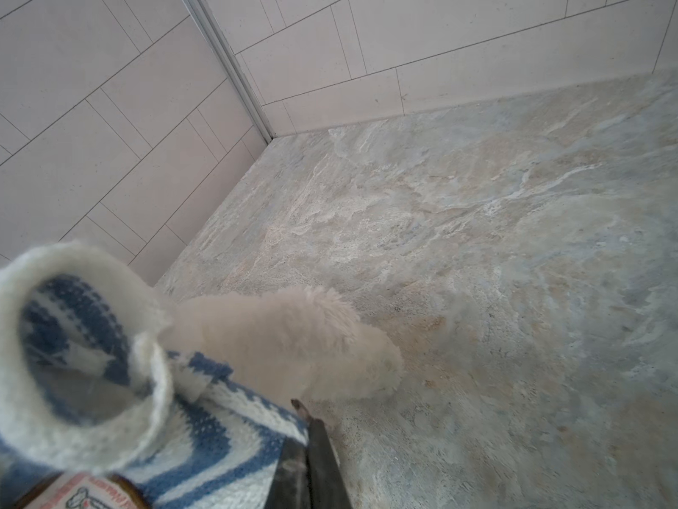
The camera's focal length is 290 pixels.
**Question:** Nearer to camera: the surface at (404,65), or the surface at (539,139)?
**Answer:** surface at (539,139)

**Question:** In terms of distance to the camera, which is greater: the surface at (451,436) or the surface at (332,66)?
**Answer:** surface at (332,66)

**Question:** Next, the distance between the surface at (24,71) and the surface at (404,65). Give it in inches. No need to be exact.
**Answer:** 26

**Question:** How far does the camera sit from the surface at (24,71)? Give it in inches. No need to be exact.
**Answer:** 17

